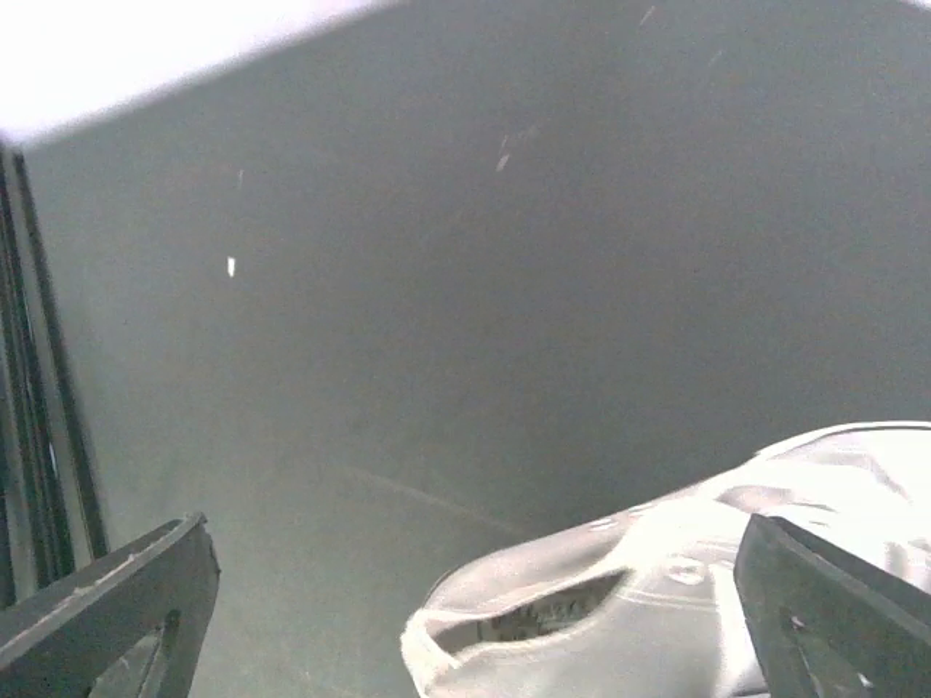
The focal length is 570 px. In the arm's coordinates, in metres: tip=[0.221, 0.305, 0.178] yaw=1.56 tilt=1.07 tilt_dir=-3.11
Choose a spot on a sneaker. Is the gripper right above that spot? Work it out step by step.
Sneaker: at (858, 479)
Going straight down, the gripper lands at: (505, 671)
Error right in the picture ~ 0.149 m
Error up in the picture ~ 0.066 m
Picture right, in the arm's axes = (cos(yaw), sin(yaw)) = (cos(1.56), sin(1.56)) = (0.011, 1.000)
Picture up, in the arm's axes = (-sin(yaw), cos(yaw)) = (-1.000, 0.011)
Move = error right * picture right + error up * picture up = 0.149 * (0.011, 1.000) + 0.066 * (-1.000, 0.011) = (-0.064, 0.150) m
Target = tip + move = (0.221, 0.305) + (-0.064, 0.150) = (0.157, 0.455) m
Distance to move = sqrt((-0.064)**2 + 0.150**2) = 0.163 m
Lined up (within 0.02 m)? 0.163 >= 0.02, so no
